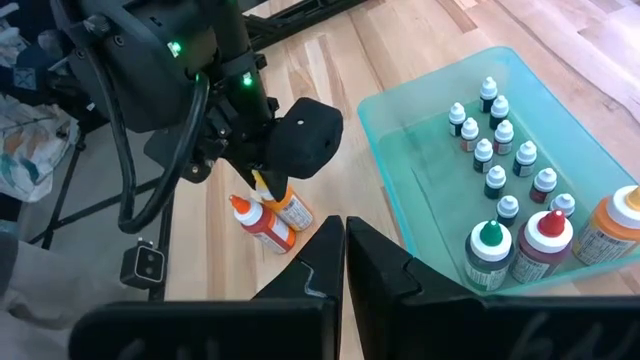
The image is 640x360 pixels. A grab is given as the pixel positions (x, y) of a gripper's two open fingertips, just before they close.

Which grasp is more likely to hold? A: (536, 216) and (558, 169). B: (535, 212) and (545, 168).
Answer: B

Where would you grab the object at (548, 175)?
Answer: [[520, 188], [563, 192]]

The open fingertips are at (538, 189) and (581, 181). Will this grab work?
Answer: No

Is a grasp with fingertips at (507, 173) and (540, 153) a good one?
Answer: Yes

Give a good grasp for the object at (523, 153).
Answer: [[502, 160], [544, 167]]

